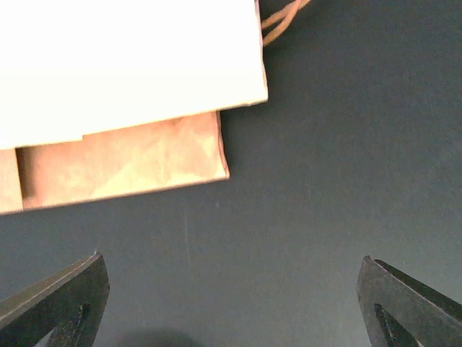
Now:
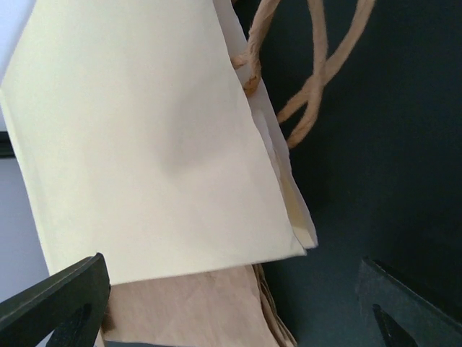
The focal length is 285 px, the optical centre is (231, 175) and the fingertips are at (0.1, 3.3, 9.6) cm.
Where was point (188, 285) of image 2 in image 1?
[150, 139]
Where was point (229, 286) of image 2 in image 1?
[192, 134]
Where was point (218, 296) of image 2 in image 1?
[178, 143]
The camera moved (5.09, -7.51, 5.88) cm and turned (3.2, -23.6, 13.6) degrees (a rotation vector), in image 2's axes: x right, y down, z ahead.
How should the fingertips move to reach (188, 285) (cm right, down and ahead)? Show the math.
In image 1: (150, 139)
Lens distortion: small
Without the rotation = (150, 139) rotated by (-3.2, 23.6, -13.6) degrees = (265, 162)
Disparity in y = 162 - 285 = -123 px
Pixels from centre = 162 - 175 = -13 px
Depth = (focal length * move down - pixels from centre * move ahead) / disparity = (285 * (-7.51) - (-13) * 5.88) / (-123) = (-2140.35 - (-76.44)) / (-123) = -2063.91 / (-123) = 16.8 cm
Right of the camera = (x - centre x) * depth / focal length = (188 - 231) * 16.8 / 285 = -2.5 cm
Down from the camera = (y - centre y) * depth / focal length = (285 - 175) * 16.8 / 285 = 6.5 cm
Offset = (right, down, depth) - fingertips = (-2.5, 6.5, 16.8) - (0.1, 3.3, 9.6) = (-2.6, 3.2, 7.2) cm
Between the fingers? no
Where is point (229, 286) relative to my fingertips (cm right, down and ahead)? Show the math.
In image 1: (192, 134)
Lens distortion: small
Without the rotation = (192, 134) rotated by (-3.2, 23.6, -13.6) degrees = (303, 146)
Disparity in y = 146 - 286 = -140 px
Pixels from centre = 146 - 175 = -29 px
Depth = (focal length * move down - pixels from centre * move ahead) / disparity = (285 * (-7.51) - (-29) * 5.88) / (-140) = (-2140.35 - (-170.52)) / (-140) = -1969.83 / (-140) = 14.1 cm
Right of the camera = (x - centre x) * depth / focal length = (229 - 231) * 14.1 / 285 = -0.1 cm
Down from the camera = (y - centre y) * depth / focal length = (286 - 175) * 14.1 / 285 = 5.5 cm
Offset = (right, down, depth) - fingertips = (-0.1, 5.5, 14.1) - (0.1, 3.3, 9.6) = (-0.2, 2.2, 4.5) cm
Between the fingers? no
